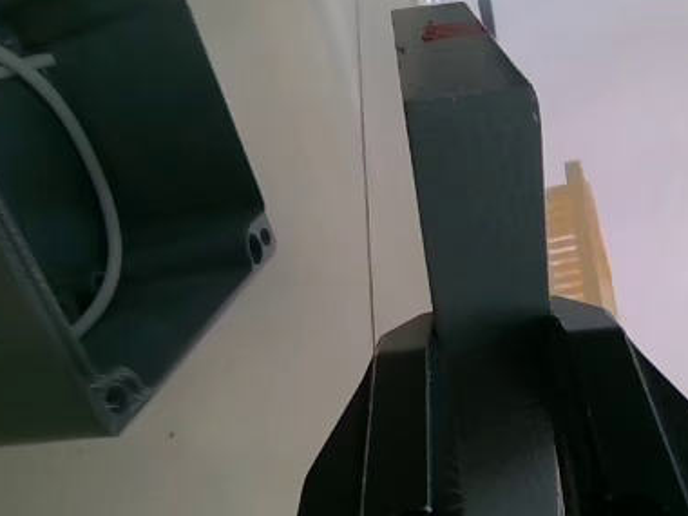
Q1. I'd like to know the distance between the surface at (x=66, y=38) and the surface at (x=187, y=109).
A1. Around 31 mm.

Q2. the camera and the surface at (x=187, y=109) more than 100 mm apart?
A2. Yep.

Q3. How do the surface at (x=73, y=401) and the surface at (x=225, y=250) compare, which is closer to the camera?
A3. The surface at (x=73, y=401).

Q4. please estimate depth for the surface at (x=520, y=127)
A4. Around 82 mm.

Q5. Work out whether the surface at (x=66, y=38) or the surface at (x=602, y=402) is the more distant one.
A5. The surface at (x=66, y=38).

